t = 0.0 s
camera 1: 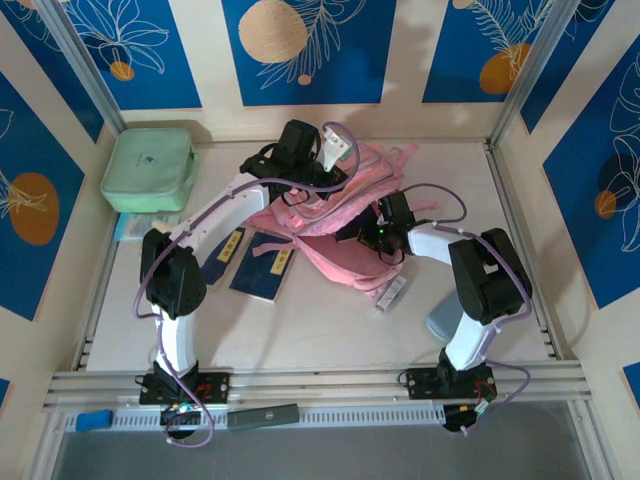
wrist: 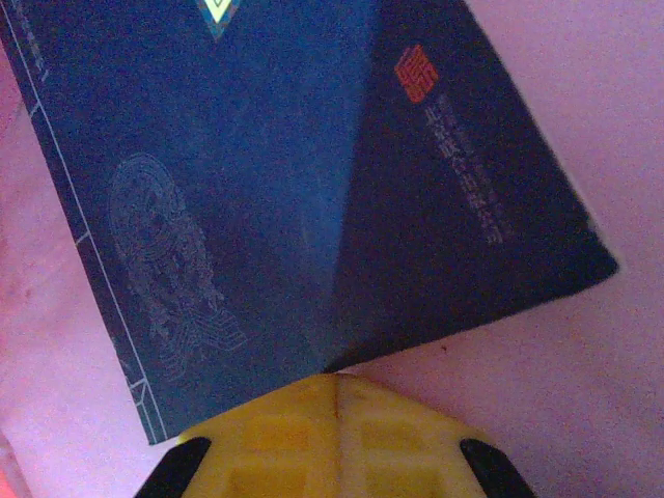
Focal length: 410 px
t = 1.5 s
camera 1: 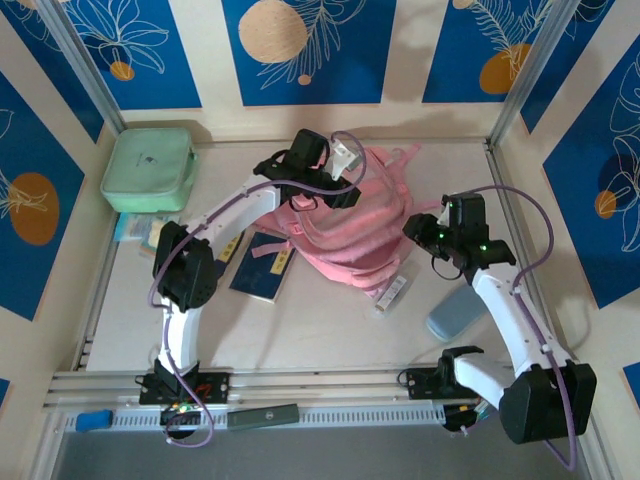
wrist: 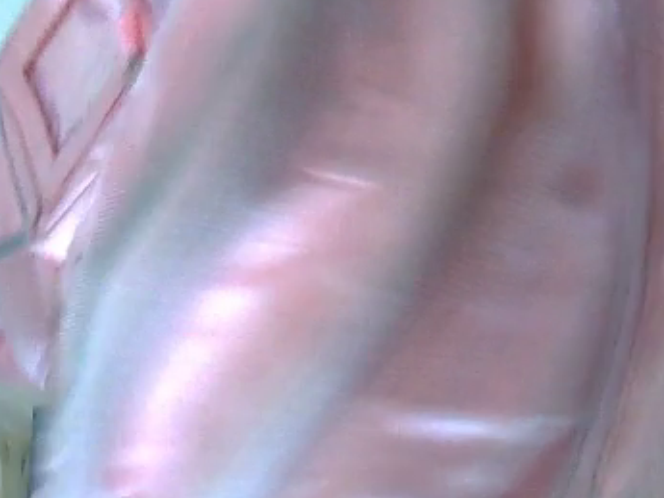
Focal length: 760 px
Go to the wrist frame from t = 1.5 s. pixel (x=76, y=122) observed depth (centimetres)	41.3
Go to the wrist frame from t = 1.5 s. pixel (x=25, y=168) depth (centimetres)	43.6
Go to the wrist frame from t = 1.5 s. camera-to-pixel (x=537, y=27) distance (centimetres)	20.6
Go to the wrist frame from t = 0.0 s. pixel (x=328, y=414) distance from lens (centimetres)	7.2
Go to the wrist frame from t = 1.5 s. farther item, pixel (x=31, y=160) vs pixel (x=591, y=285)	pixel (x=31, y=160)
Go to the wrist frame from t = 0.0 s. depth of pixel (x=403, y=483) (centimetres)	6.0
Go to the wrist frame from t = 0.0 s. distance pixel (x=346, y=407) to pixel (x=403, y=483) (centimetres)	1.8
